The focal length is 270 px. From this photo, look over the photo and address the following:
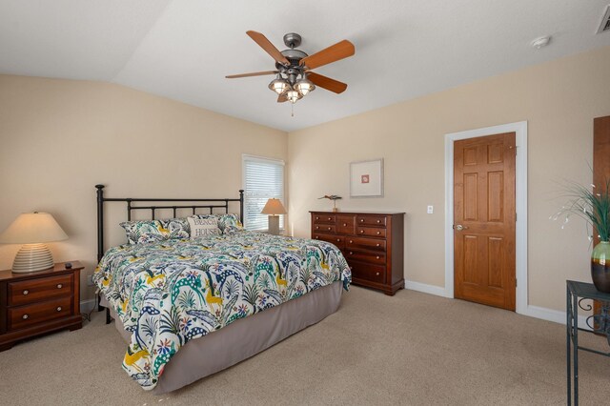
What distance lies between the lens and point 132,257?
8.27 feet

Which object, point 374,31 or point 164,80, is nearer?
point 374,31

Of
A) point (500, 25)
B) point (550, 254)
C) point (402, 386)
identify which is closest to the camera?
point (402, 386)

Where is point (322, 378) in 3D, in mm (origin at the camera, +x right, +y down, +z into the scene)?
(130, 1299, 2016)

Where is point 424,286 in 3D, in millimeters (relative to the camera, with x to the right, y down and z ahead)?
(1708, 1191, 3895)

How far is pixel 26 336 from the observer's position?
248 centimetres

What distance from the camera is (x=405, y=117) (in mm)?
4066

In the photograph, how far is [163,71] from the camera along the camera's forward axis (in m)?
3.10

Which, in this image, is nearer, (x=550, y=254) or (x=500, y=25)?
(x=500, y=25)

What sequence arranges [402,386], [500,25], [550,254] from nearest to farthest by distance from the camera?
[402,386], [500,25], [550,254]

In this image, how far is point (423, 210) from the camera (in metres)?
3.90

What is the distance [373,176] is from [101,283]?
12.5 ft

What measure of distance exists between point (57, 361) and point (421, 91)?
4815 millimetres

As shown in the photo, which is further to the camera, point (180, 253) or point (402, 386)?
point (180, 253)

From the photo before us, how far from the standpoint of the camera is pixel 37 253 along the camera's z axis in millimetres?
2688

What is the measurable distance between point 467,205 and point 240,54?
126 inches

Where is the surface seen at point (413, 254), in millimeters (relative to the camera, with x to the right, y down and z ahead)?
(1592, 765, 4016)

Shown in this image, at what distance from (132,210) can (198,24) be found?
2.52m

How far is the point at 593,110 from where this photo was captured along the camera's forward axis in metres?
2.71

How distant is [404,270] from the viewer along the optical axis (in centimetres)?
411

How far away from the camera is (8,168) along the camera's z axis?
9.25ft

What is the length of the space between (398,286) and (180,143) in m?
3.85

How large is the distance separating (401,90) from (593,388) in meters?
3.39
